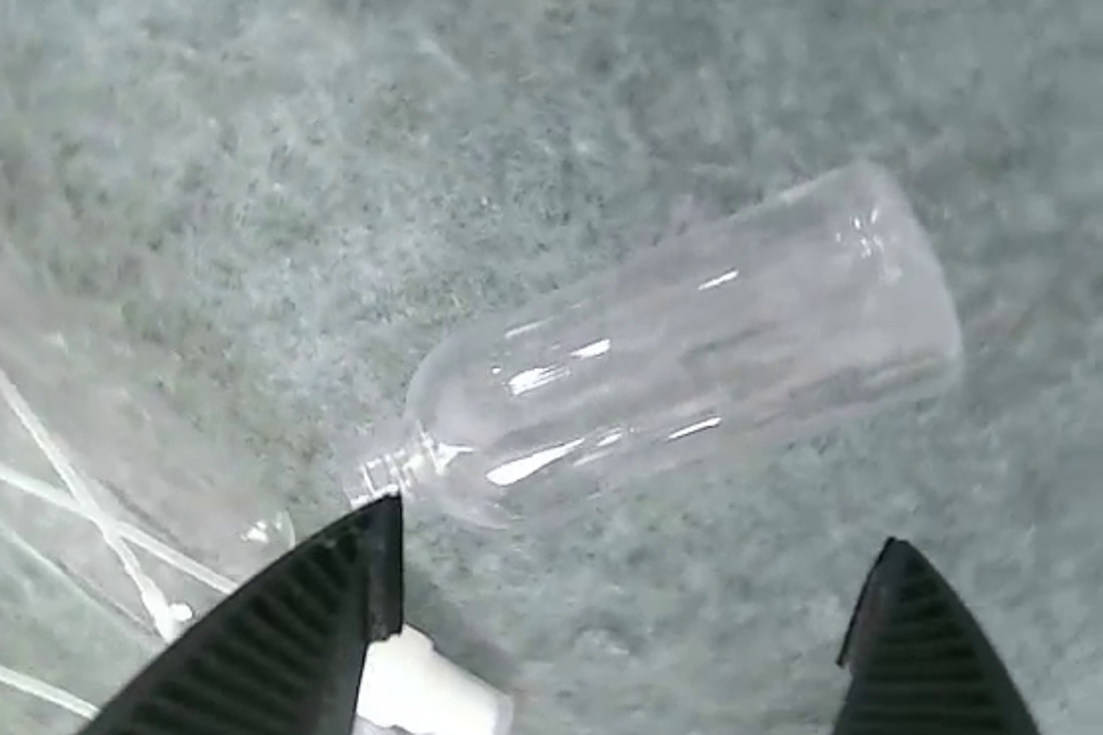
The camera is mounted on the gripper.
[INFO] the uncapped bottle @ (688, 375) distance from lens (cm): 18.8
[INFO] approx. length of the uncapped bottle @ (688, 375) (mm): 129
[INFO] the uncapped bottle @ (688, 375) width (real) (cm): 4.6
